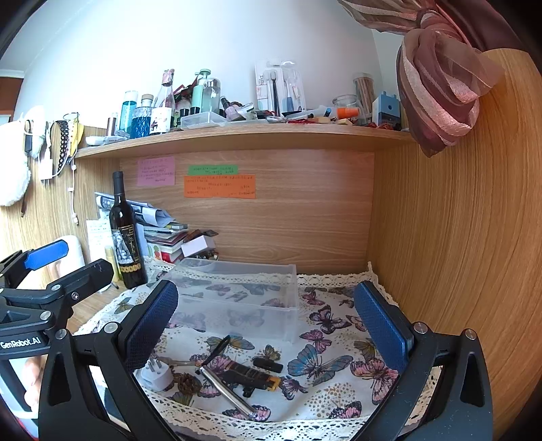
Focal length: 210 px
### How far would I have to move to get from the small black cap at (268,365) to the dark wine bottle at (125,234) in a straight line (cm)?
40.9 cm

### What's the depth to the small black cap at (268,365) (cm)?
25.8 cm

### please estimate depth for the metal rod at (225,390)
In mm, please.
201 mm

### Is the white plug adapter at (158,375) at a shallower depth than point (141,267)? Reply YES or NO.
YES

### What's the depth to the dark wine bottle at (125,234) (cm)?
41.1 cm

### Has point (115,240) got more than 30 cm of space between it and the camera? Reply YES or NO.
YES

